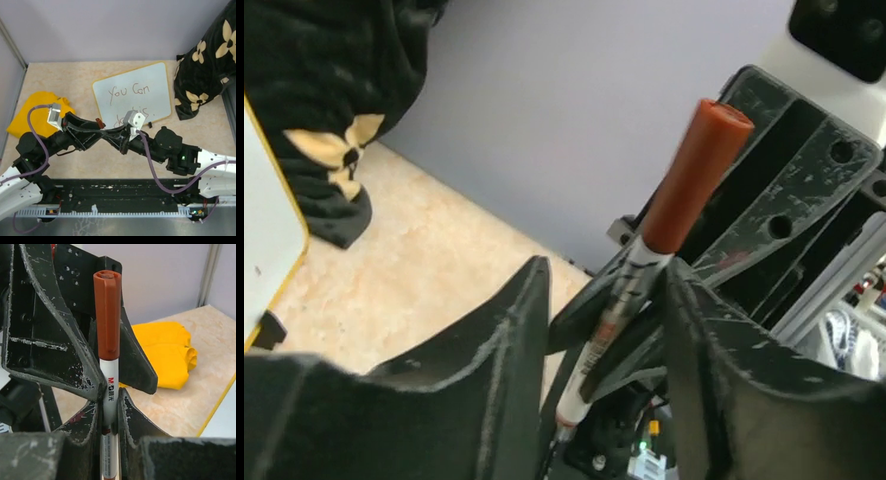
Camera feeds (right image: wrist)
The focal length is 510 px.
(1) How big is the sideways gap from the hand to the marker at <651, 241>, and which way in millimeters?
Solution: 12 to the right
